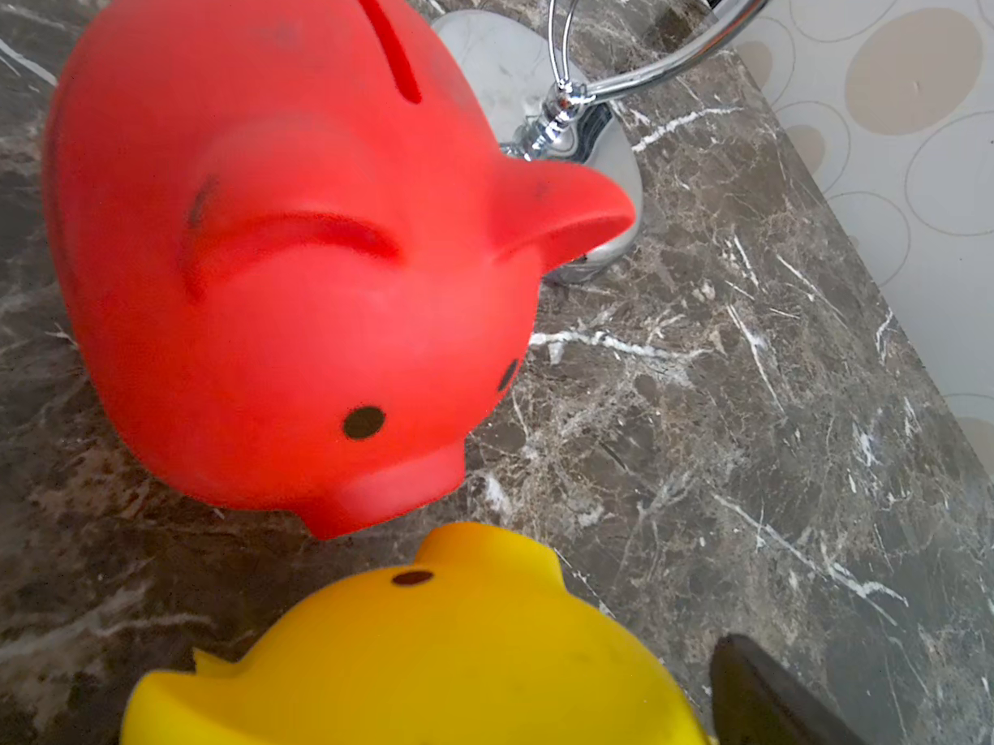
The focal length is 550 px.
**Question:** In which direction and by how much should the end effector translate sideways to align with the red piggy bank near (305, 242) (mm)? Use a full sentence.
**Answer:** The lateral offset of the red piggy bank near (305, 242) from the gripper fingertips is 21 mm left.

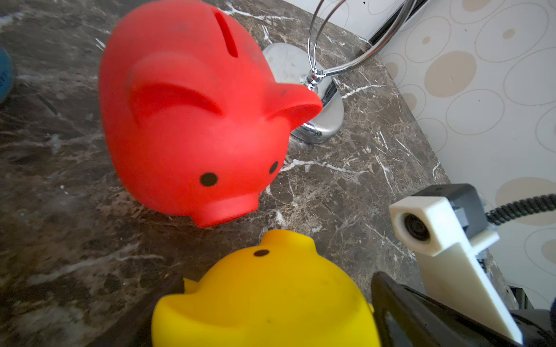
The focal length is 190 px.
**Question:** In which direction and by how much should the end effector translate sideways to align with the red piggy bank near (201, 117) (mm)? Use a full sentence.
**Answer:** The lateral offset of the red piggy bank near (201, 117) from the gripper fingertips is 29 mm left.

